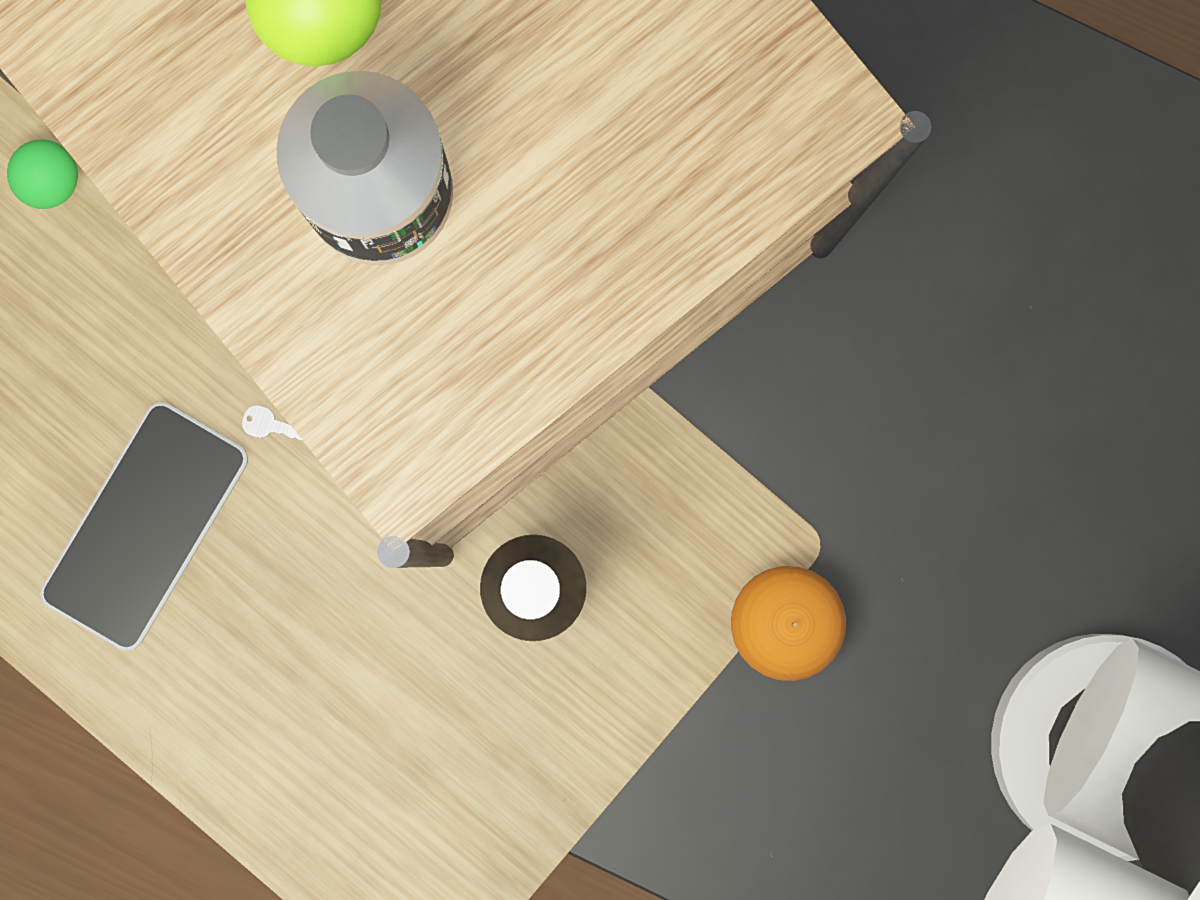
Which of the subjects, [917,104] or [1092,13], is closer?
[917,104]

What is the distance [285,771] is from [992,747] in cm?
43.8

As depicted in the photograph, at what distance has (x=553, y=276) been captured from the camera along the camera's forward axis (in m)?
1.02

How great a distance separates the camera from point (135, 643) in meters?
1.39

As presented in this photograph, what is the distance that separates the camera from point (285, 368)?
1.02 metres

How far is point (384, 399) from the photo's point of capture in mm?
1018

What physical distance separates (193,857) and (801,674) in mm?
919

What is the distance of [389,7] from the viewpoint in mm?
1027

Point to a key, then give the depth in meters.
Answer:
[265,423], 1.403 meters

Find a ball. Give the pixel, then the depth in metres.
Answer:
(42, 174), 1.369 metres

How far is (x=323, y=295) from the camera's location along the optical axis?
1020mm

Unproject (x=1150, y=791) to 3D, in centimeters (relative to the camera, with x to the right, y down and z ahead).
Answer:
(27.1, 16.8, 111.0)

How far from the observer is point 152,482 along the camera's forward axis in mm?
1395

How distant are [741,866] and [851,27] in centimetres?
53.1

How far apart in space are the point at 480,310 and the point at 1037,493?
0.52 metres

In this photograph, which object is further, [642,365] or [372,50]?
[642,365]

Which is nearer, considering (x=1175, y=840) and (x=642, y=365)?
(x=1175, y=840)

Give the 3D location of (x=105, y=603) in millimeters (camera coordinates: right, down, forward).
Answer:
(-305, 95, 1390)

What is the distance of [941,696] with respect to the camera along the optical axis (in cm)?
140.5
